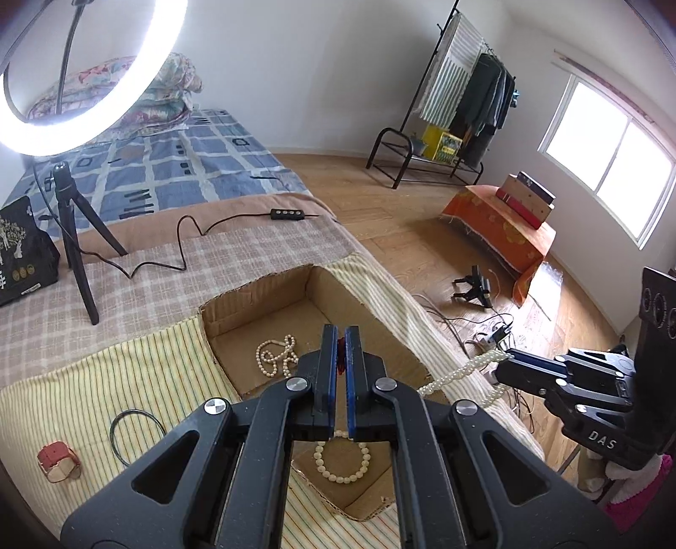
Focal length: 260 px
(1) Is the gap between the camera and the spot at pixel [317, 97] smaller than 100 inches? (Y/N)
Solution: Y
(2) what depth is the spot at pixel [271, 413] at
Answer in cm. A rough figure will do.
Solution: Estimated at 6 centimetres.
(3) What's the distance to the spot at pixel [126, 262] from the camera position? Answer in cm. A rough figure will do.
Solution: The spot at pixel [126, 262] sits about 30 centimetres away.
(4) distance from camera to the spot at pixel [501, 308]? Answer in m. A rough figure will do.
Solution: 1.11 metres from the camera.
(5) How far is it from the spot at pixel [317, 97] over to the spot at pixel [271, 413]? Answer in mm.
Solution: About 1812 millimetres, straight-line.
